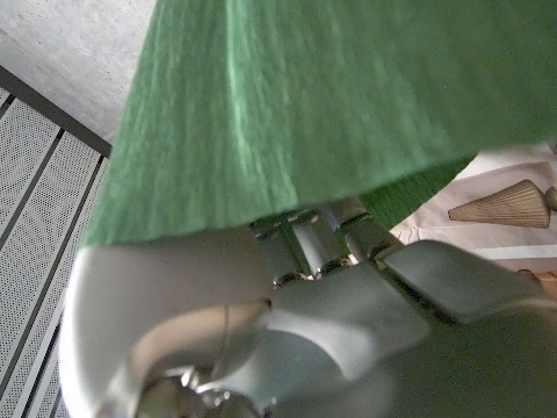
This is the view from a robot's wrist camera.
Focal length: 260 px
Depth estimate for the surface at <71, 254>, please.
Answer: The camera is 1.054 meters from the surface at <71, 254>.
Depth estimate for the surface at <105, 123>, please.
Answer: The camera is 1.192 meters from the surface at <105, 123>.
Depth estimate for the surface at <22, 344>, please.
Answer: The camera is 0.853 meters from the surface at <22, 344>.
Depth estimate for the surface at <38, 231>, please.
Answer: The camera is 0.955 meters from the surface at <38, 231>.
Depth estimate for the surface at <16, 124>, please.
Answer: The camera is 0.953 meters from the surface at <16, 124>.
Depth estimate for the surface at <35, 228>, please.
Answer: The camera is 0.947 meters from the surface at <35, 228>.
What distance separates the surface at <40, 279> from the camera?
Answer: It's about 0.934 meters away.
